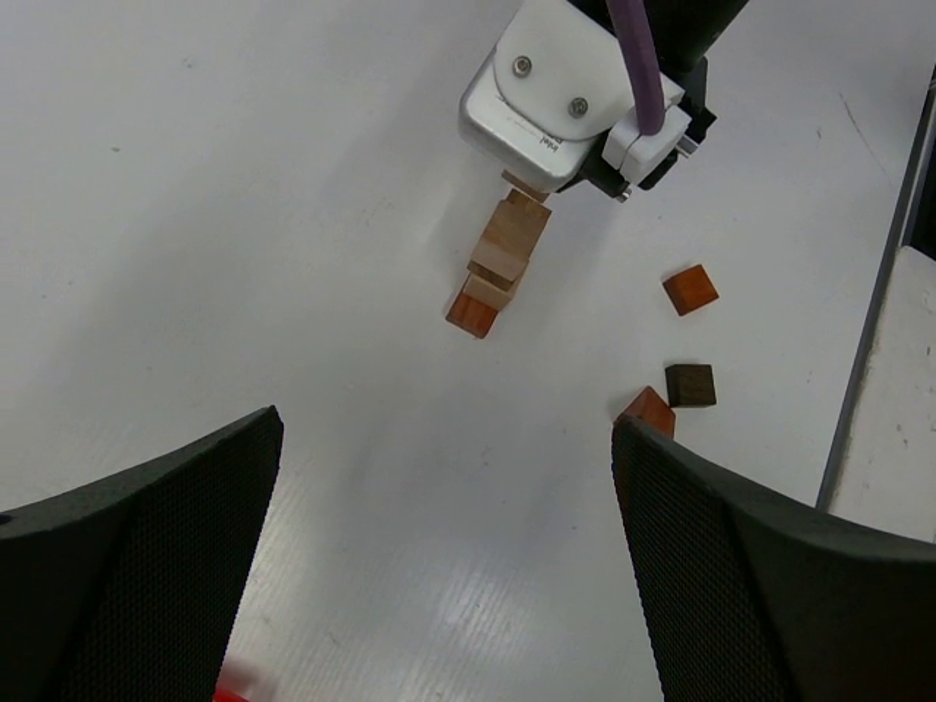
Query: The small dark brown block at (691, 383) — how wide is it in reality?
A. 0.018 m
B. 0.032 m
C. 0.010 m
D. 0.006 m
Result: B
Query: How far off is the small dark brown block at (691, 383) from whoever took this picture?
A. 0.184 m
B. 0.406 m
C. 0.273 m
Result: B
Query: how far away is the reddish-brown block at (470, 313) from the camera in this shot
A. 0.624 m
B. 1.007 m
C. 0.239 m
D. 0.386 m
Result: D
